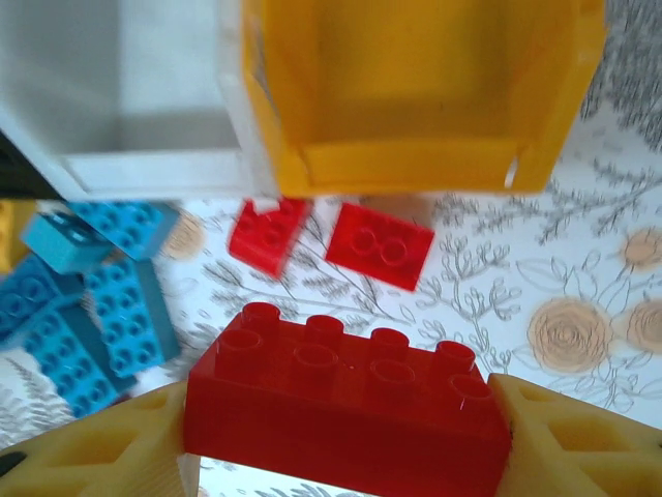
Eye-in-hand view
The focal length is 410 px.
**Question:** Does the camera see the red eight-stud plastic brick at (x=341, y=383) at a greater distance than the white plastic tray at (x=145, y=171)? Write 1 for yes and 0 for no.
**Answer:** 0

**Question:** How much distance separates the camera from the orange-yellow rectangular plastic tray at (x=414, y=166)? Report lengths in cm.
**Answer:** 17.8 cm

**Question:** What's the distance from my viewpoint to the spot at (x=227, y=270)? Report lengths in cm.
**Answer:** 23.7 cm

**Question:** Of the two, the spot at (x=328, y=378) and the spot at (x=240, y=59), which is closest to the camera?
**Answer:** the spot at (x=328, y=378)

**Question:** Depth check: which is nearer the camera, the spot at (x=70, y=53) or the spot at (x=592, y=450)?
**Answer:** the spot at (x=592, y=450)

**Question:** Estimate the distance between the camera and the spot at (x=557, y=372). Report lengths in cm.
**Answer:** 20.6 cm

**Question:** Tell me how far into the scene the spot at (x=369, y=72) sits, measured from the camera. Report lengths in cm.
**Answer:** 21.7 cm

